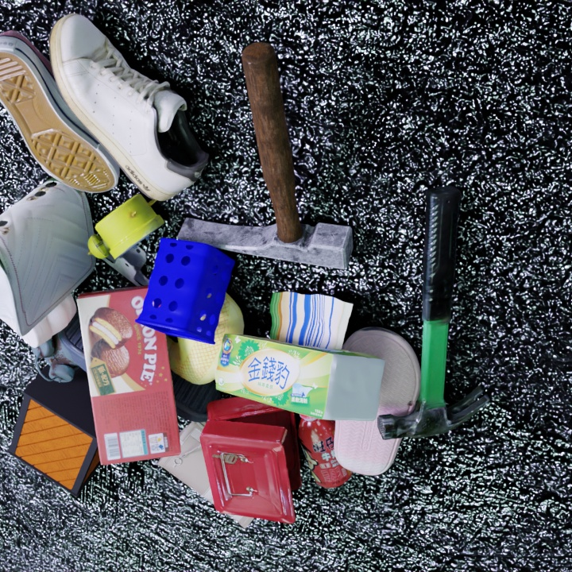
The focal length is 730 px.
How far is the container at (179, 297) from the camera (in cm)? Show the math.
Opposite edges: (198, 242), (173, 336)
Actual size across the line of sight ≈ 12.5 cm
Size in the image = √((198 − 173)² + (336 − 242)²) = 97 px
Depth = focal length × actual size / size in the image = 730 × 12.5 / 97 = 94.1 cm
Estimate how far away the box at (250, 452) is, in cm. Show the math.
Opposite edges: (251, 400), (252, 517)
Actual size across the line of sight ≈ 16.9 cm
Size in the image = √((252 − 251)² + (517 − 400)²) = 117 px
Depth = focal length × actual size / size in the image = 730 × 16.9 / 117 = 105.4 cm
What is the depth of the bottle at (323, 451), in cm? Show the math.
Opposite edges: (308, 416), (332, 488)
Actual size across the line of sight ≈ 10.6 cm
Size in the image = √((332 − 308)² + (488 − 416)²) = 76 px
Depth = focal length × actual size / size in the image = 730 × 10.6 / 76 = 101.8 cm
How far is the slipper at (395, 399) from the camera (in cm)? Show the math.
Opposite edges: (385, 329), (371, 475)
Actual size across the line of sight ≈ 19.3 cm
Size in the image = √((385 − 371)² + (475 − 329)²) = 147 px
Depth = focal length × actual size / size in the image = 730 × 19.3 / 147 = 95.8 cm
